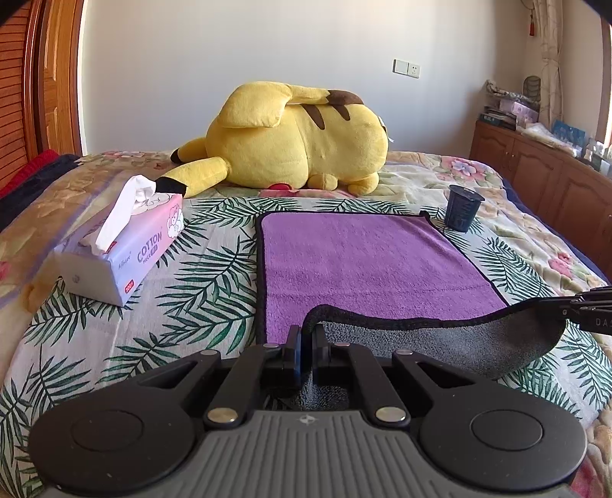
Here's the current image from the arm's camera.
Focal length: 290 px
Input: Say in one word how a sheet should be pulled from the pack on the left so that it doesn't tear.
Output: Gently
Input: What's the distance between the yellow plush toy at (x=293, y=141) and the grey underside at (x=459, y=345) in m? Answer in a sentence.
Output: The estimated distance from the grey underside at (x=459, y=345) to the yellow plush toy at (x=293, y=141) is 0.46m.
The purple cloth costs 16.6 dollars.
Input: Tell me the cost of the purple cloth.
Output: The purple cloth costs 16.6 dollars.
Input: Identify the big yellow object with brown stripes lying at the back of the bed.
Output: A Pikachu plush toy
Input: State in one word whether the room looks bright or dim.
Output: Bright
